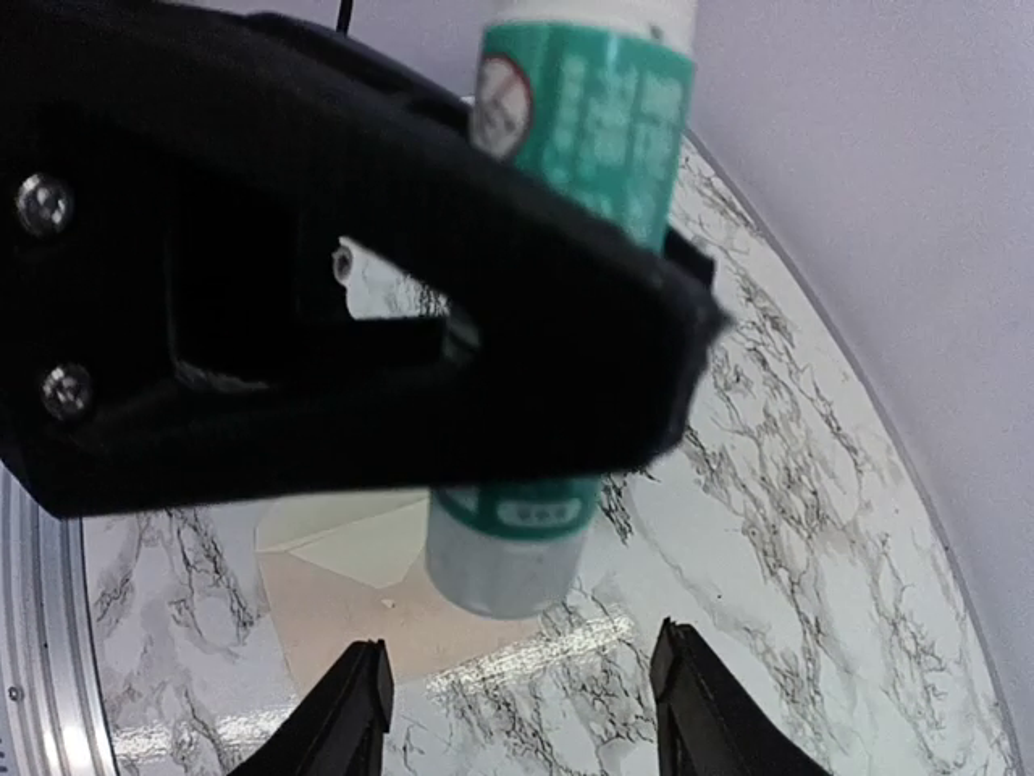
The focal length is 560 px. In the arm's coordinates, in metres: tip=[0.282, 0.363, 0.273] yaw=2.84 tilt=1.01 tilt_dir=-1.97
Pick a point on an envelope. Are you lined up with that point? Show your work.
Envelope: at (346, 581)
Spot straight below the gripper: (439, 684)
Gap right in the image ~ -0.063 m
Gap up in the image ~ 0.064 m
Image right, in the arm's axes = (cos(yaw), sin(yaw)) = (cos(2.84), sin(2.84)) = (-0.955, 0.297)
Image up, in the arm's axes = (-sin(yaw), cos(yaw)) = (-0.297, -0.955)
Move = gap right * image right + gap up * image up = -0.063 * (-0.955, 0.297) + 0.064 * (-0.297, -0.955) = (0.041, -0.080) m
Target = tip + move = (0.282, 0.363) + (0.041, -0.080) = (0.323, 0.283) m
Length of the move = sqrt(0.041**2 + (-0.080)**2) = 0.090 m
Lined up (within 0.02 m)? 0.090 >= 0.02, so no
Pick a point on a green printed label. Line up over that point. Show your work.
Green printed label: at (584, 105)
Spot straight below the gripper: (439, 684)
Gap right in the image ~ -0.008 m, after correcting for the viewing angle (in raw pixels, the point is right of the landing spot)
Gap up in the image ~ 0.033 m
Image right, in the arm's axes = (cos(yaw), sin(yaw)) = (cos(2.84), sin(2.84)) = (-0.955, 0.297)
Image up, in the arm's axes = (-sin(yaw), cos(yaw)) = (-0.297, -0.955)
Move = gap right * image right + gap up * image up = -0.008 * (-0.955, 0.297) + 0.033 * (-0.297, -0.955) = (-0.002, -0.034) m
Target = tip + move = (0.282, 0.363) + (-0.002, -0.034) = (0.280, 0.329) m
Length of the move = sqrt((-0.002)**2 + (-0.034)**2) = 0.034 m
Lined up already (within 0.02 m)? 0.034 >= 0.02, so no
